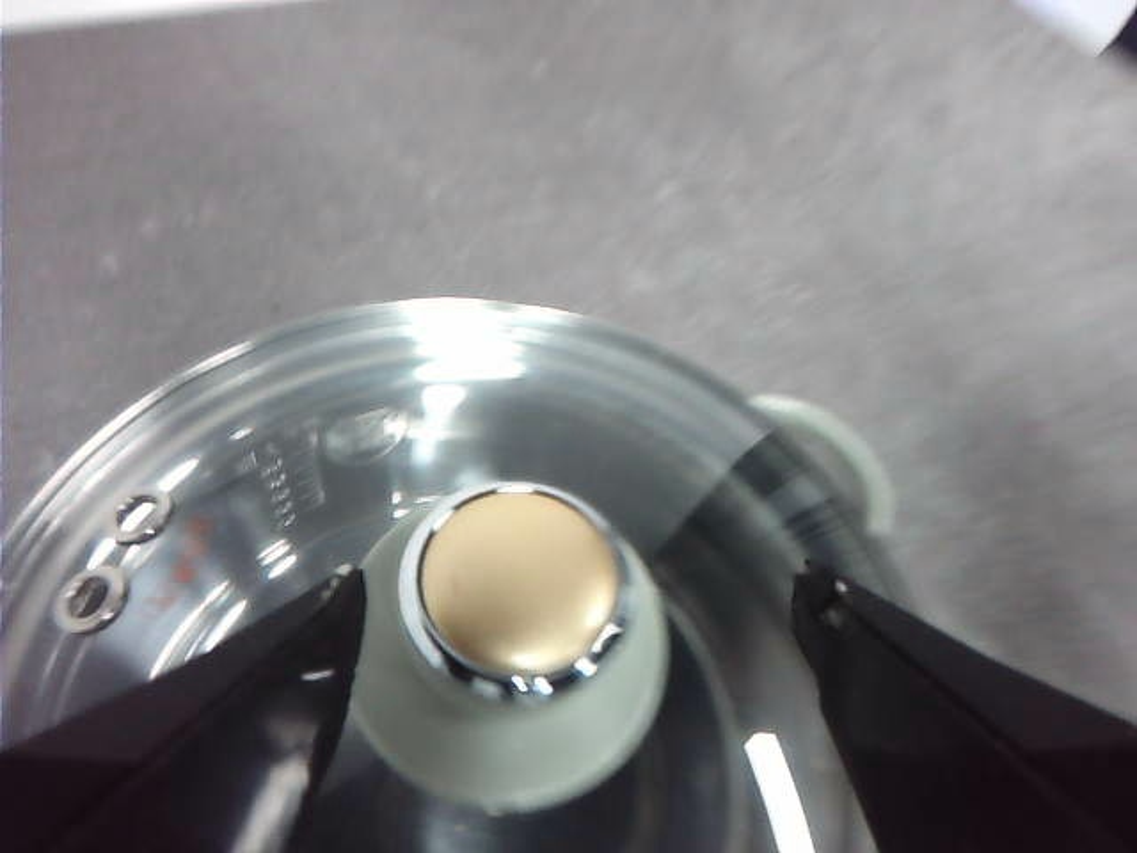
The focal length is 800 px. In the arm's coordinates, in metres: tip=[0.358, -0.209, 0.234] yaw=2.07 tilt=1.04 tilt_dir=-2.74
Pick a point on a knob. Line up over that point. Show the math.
Knob: pixel (517, 622)
Where the gripper would land: (559, 657)
Error right in the picture ≈ -0.008 m
Error up in the picture ≈ 0.007 m
Picture right, in the arm's axes = (cos(yaw), sin(yaw)) = (cos(2.07), sin(2.07)) = (-0.479, 0.878)
Picture up, in the arm's axes = (-sin(yaw), cos(yaw)) = (-0.878, -0.479)
Move = error right × picture right + error up × picture up = -0.008 × (-0.479, 0.878) + 0.007 × (-0.878, -0.479) = (-0.002, -0.010) m
Target = tip + move = (0.358, -0.209) + (-0.002, -0.010) = (0.356, -0.219) m
Distance to move = √((-0.002)² + (-0.010)²) = 0.010 m
Lined up before the move (within 0.02 m)? 0.010 < 0.02, so yes
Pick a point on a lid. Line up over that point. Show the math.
Lid: pixel (267, 462)
Where the gripper would land: (559, 657)
Error right in the picture ≈ -0.081 m
Error up in the picture ≈ 0.084 m
Picture right, in the arm's axes = (cos(yaw), sin(yaw)) = (cos(2.07), sin(2.07)) = (-0.479, 0.878)
Picture up, in the arm's axes = (-sin(yaw), cos(yaw)) = (-0.878, -0.479)
Move = error right × picture right + error up × picture up = -0.081 × (-0.479, 0.878) + 0.084 × (-0.878, -0.479) = (-0.035, -0.111) m
Target = tip + move = (0.358, -0.209) + (-0.035, -0.111) = (0.323, -0.320) m
Distance to move = √((-0.035)² + (-0.111)²) = 0.116 m
Lined up before the move (within 0.02 m)? 0.116 ≥ 0.02, so no
